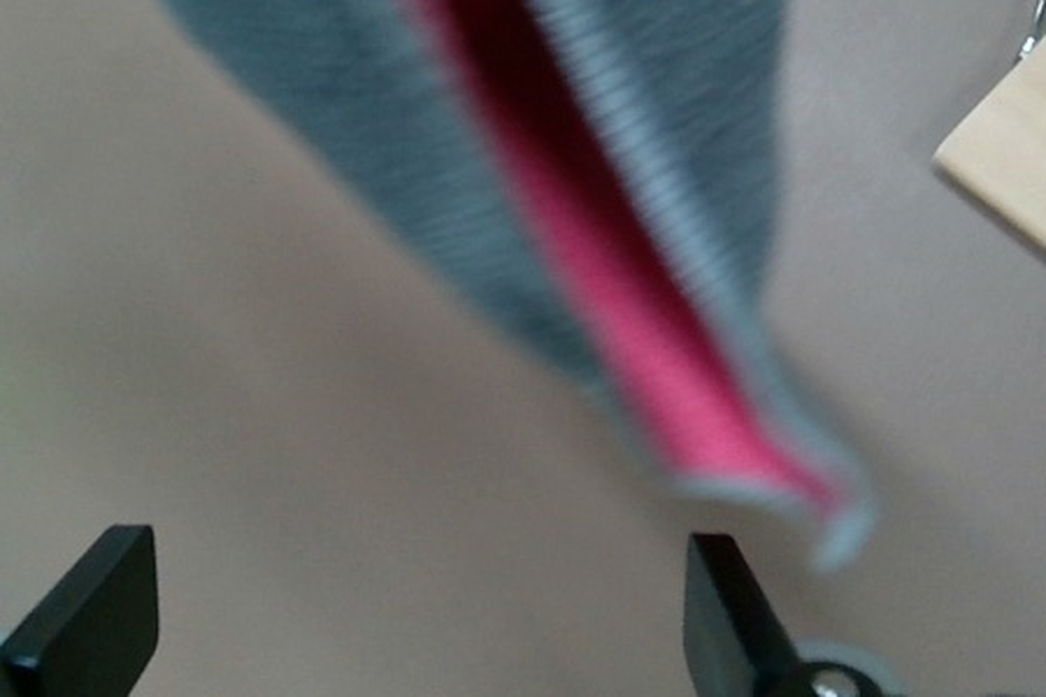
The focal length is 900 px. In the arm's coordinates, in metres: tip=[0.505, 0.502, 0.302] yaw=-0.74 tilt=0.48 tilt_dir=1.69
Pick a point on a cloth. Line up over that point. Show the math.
Cloth: at (531, 54)
Where the gripper would land: (690, 450)
Offset right in the image: about 0.024 m (measured in the arm's xy plane; from this camera angle, the point appears left of the landing spot)
Offset up in the image: about 0.088 m
Image right, in the arm's axes = (cos(yaw), sin(yaw)) = (cos(-0.74), sin(-0.74)) = (0.738, -0.674)
Image up, in the arm's axes = (-sin(yaw), cos(yaw)) = (0.674, 0.738)
Move = offset right * image right + offset up * image up = 0.024 * (0.738, -0.674) + 0.088 * (0.674, 0.738) = (0.077, 0.049) m
New position = tip + move = (0.505, 0.502) + (0.077, 0.049) = (0.582, 0.551) m
Length of the move = sqrt(0.077^2 + 0.049^2) = 0.091 m
Lined up already (within 0.02 m)? 0.091 >= 0.02, so no
